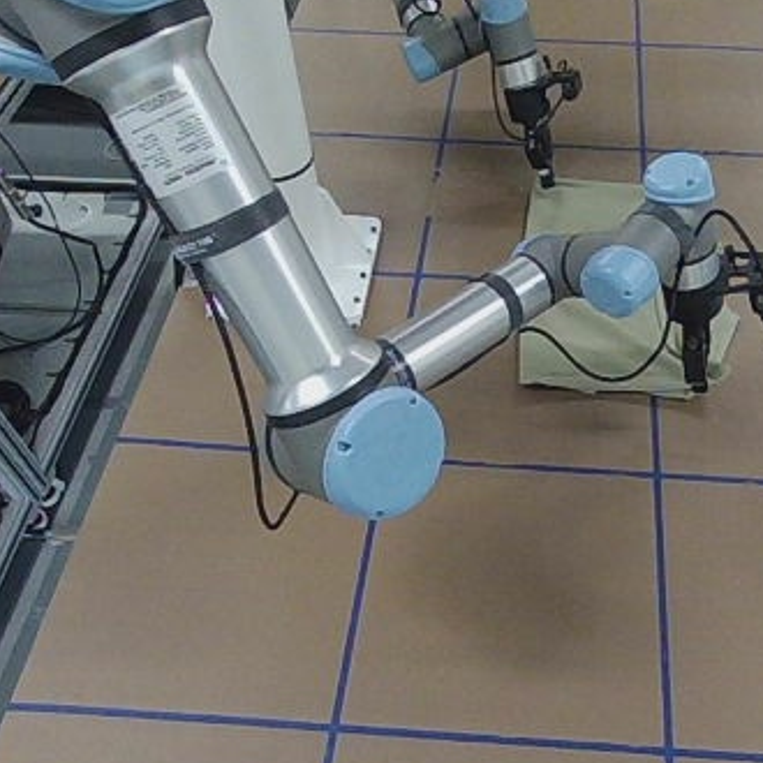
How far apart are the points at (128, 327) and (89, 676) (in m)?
1.744
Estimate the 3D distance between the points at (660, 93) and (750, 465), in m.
0.980
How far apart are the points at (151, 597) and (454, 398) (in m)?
0.515
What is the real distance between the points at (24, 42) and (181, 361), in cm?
75.1
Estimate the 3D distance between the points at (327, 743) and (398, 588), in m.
0.217
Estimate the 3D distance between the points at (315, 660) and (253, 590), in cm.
13.5
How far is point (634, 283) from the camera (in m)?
0.915
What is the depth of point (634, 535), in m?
1.177
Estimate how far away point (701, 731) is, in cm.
101.8
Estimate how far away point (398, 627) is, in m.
1.094
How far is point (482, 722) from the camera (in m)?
1.024
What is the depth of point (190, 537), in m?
1.172
